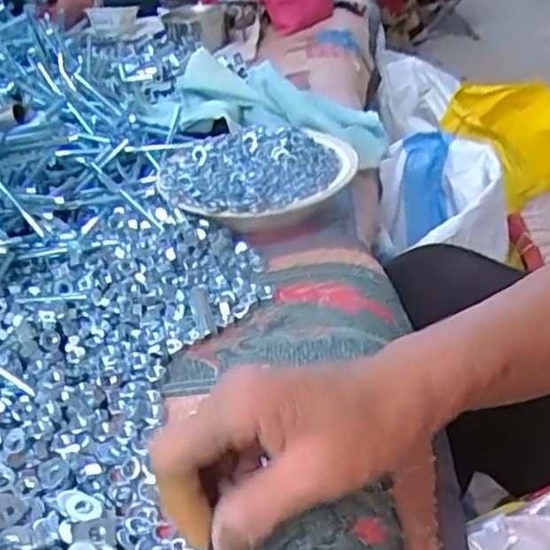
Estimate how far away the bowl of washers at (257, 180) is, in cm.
60.3
